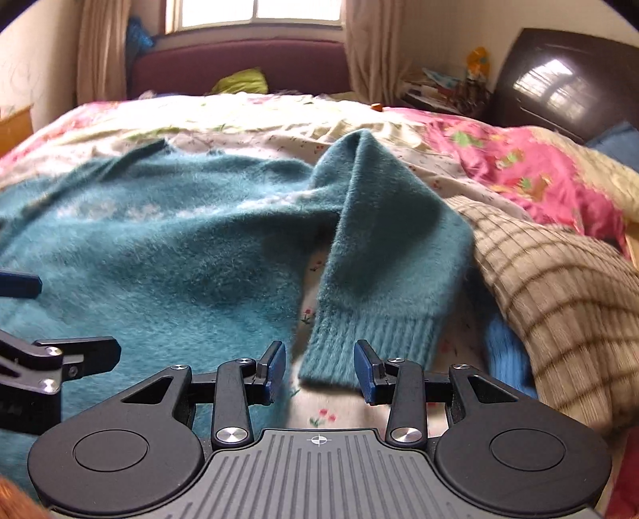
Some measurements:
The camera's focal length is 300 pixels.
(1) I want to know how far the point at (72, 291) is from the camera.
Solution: It's 0.191 m away.
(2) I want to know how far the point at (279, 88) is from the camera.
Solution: It's 1.702 m away.
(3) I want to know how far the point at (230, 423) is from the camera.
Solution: It's 0.061 m away.
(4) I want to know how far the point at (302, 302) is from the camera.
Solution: It's 0.232 m away.
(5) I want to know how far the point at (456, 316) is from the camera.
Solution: It's 0.227 m away.
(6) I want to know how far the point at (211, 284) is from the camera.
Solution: It's 0.218 m away.
